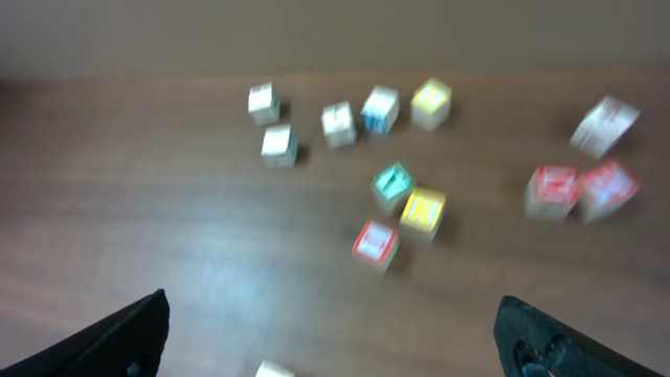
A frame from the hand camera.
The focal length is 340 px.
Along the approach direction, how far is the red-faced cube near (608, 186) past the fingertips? 18.1 cm
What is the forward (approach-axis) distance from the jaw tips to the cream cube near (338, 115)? 30.6 cm
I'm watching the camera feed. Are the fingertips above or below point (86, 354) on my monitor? above
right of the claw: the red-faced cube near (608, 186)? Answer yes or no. yes
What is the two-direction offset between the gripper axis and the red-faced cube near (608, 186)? right: 22.6 cm, down: 4.2 cm
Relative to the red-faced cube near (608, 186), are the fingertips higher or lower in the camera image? lower
